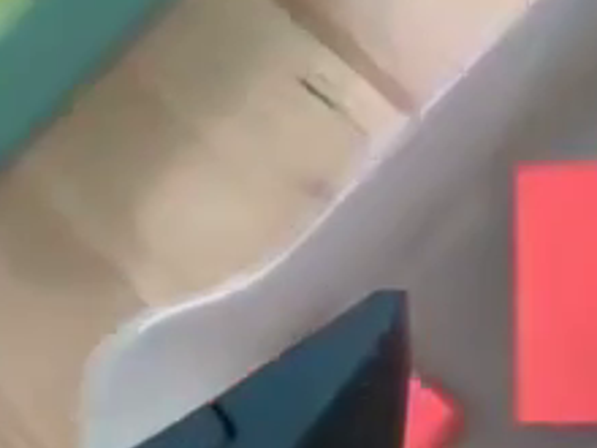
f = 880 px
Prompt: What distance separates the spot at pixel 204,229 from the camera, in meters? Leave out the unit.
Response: 0.275

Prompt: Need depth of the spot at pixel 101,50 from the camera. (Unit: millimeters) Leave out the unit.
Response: 286

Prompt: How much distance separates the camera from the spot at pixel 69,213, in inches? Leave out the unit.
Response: 11.4

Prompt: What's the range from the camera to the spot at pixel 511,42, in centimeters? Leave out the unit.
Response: 19.6

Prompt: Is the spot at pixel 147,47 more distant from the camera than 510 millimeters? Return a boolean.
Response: False

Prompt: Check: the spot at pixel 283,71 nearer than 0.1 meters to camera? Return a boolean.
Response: False

